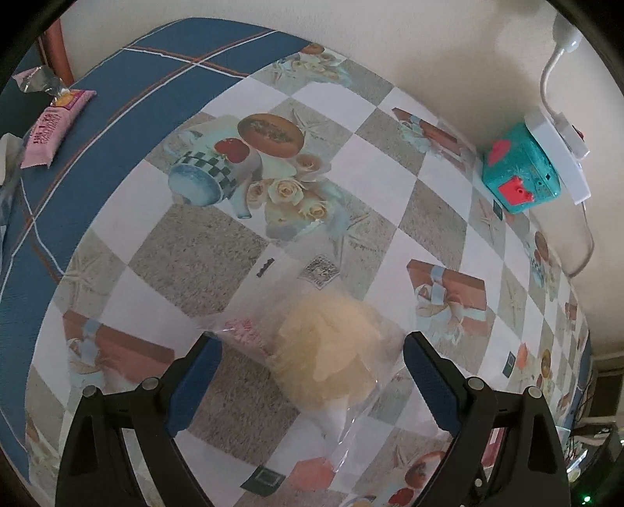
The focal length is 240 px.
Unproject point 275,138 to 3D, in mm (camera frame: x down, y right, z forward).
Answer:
(-96, -26, 158)

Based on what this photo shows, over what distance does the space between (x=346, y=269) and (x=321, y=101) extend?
15.6 centimetres

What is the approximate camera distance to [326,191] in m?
0.156

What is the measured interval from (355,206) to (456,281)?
0.102 m

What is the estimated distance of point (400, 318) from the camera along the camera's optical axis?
0.488 ft

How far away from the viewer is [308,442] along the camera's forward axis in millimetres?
116

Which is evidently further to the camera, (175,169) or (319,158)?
(319,158)

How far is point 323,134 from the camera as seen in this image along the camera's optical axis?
0.555ft

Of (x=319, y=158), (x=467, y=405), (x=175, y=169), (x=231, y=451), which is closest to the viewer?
(x=467, y=405)

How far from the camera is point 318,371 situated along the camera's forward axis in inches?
4.28

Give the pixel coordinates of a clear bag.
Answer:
(331, 351)

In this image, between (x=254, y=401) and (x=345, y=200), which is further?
(x=345, y=200)

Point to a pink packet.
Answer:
(55, 124)

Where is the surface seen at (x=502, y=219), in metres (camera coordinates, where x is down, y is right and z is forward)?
(-0.058, 0.225, 0.212)

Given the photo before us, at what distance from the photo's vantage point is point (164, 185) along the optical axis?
0.427ft

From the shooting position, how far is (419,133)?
204 millimetres

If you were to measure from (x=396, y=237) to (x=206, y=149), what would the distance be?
149 millimetres

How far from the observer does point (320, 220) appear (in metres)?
0.150

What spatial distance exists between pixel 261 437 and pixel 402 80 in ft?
1.248
